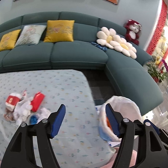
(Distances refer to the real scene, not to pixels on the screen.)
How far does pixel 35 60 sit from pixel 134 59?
4.980ft

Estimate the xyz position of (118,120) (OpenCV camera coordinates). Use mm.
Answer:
(41, 43, 81)

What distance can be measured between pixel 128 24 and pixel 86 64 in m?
1.500

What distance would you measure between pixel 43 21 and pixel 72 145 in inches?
61.69

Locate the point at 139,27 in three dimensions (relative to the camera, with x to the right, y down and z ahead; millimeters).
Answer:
(1280, -1303, 1127)

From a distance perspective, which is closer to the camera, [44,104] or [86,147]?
[86,147]

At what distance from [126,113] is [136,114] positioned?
0.077m

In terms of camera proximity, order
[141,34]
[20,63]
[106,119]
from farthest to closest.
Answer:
[141,34], [20,63], [106,119]

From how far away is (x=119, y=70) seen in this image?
2.612ft

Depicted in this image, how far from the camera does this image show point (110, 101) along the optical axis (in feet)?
1.262

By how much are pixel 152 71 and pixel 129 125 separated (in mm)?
1923

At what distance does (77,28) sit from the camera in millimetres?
1085

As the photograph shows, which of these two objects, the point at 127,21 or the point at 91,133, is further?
the point at 127,21

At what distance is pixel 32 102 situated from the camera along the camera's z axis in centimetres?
28.0

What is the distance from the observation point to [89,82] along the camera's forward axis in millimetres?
1137

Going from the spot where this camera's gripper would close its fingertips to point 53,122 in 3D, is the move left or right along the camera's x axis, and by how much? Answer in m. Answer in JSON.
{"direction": "left", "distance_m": 0.037}

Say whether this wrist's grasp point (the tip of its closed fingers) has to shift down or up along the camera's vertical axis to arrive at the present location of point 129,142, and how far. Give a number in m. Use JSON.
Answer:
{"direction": "down", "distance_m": 0.017}

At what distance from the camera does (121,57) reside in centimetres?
97.5

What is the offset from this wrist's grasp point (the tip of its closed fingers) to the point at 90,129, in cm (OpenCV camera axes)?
(2.4, 15.7, 16.5)

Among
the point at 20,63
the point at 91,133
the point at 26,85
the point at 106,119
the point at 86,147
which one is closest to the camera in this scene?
the point at 86,147

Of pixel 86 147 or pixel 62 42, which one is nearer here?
pixel 86 147

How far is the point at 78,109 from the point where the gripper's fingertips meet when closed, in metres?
0.239

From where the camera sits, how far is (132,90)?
0.610 metres

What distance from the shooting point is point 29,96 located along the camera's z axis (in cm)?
33.5

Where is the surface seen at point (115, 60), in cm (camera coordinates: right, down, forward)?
(38.7, -28.7, 90.4)

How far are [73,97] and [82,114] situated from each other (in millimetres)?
95

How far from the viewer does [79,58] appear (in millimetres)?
864
